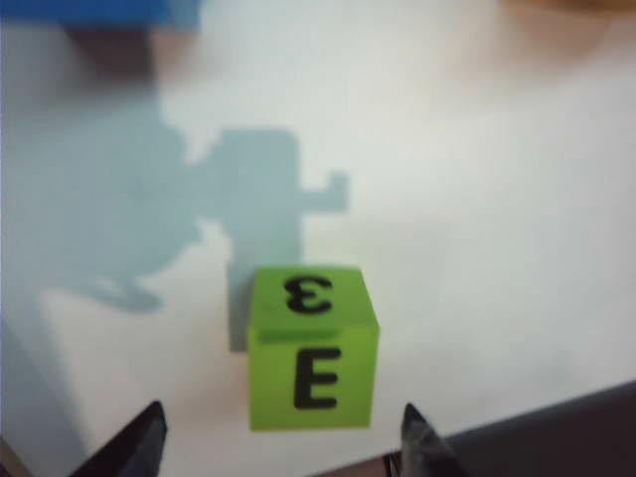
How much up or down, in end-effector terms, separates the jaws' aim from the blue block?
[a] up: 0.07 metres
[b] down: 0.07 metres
a
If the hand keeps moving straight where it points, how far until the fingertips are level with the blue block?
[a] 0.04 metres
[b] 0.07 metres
b
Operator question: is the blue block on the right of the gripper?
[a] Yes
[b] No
b
